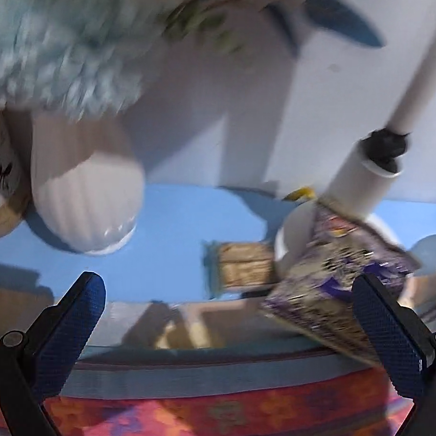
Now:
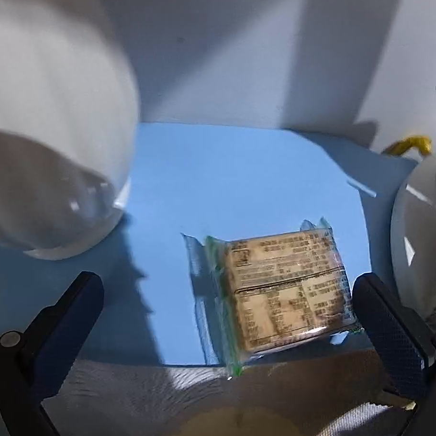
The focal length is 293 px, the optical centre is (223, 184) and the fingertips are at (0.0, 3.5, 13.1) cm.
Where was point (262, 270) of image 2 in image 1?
[234, 255]
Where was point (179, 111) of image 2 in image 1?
[158, 179]
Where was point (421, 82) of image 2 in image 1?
[302, 159]
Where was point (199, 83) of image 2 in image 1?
[172, 165]
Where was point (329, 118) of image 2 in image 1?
[245, 181]
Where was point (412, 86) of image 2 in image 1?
[296, 161]
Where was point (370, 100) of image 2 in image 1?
[270, 170]
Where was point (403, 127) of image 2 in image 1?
[296, 183]
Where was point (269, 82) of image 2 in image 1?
[209, 164]
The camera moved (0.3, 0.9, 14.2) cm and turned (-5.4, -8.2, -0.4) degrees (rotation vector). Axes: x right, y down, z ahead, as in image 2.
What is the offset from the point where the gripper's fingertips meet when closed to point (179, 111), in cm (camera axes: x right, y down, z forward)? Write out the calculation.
In image 1: (158, 179)
Lens distortion: small
With the camera's turn undone = (158, 179) rotated by (5.4, 8.2, 0.4) degrees = (201, 151)
Shift in y = 151 - 111 = 40 px
Pixels from centre = 151 - 184 = -33 px
Depth = (focal length × move down - pixels from centre × move ahead) / shift = (293 × 0.9 - (-33) × 14.2) / 40 = (263.7 - (-468.6)) / 40 = 732.3 / 40 = 18.3 cm
Right of the camera = (x - centre x) × depth / focal length = (179 - 223) × 18.3 / 293 = -2.7 cm
Down from the camera = (y - centre y) × depth / focal length = (111 - 184) × 18.3 / 293 = -4.6 cm
Offset = (right, down, depth) - fingertips = (-2.7, -4.6, 18.3) - (0.0, 3.5, 13.1) = (-2.7, -8.1, 5.2) cm
Between the fingers? no
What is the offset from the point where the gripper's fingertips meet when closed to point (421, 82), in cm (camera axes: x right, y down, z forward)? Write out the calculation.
In image 1: (302, 159)
Lens distortion: too large to triangulate
Depth ≈ 15.1 cm
Right of the camera ≈ 13.0 cm
Down from the camera ≈ -6.7 cm
Offset = (right, down, depth) - fingertips = (13.0, -6.7, 15.1) - (0.0, 3.5, 13.1) = (13.0, -10.2, 2.0) cm
Between the fingers? no
